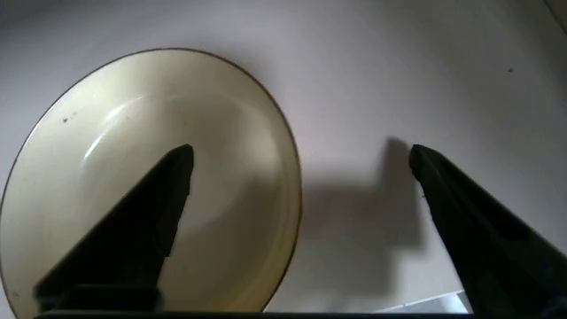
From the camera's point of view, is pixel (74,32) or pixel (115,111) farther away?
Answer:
Pixel (74,32).
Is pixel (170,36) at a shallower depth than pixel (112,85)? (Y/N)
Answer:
N.
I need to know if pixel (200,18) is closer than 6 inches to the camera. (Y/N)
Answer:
N.
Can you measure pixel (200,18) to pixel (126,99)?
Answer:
3.6 inches.
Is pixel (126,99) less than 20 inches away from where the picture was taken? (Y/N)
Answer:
Y.
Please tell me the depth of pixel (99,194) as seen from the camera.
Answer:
7.1 inches.
